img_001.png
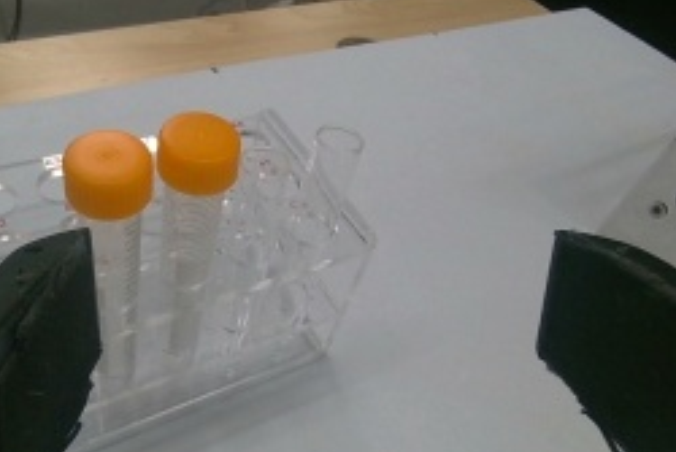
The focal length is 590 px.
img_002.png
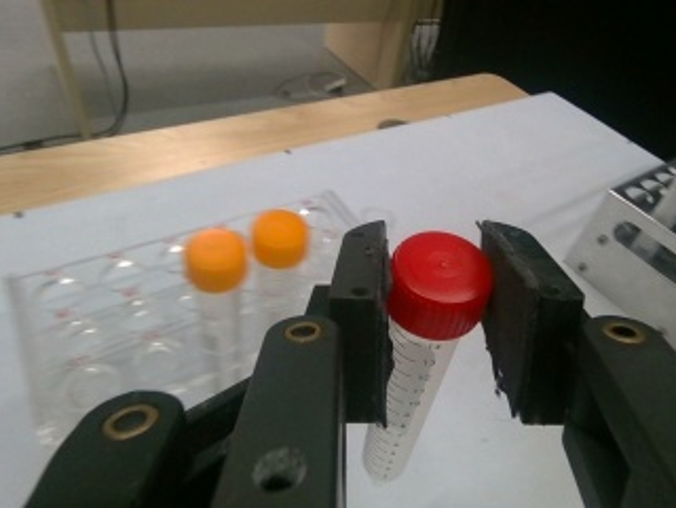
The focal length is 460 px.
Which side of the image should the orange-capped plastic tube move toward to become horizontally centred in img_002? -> Right.
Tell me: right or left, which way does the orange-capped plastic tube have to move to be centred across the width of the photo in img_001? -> Right.
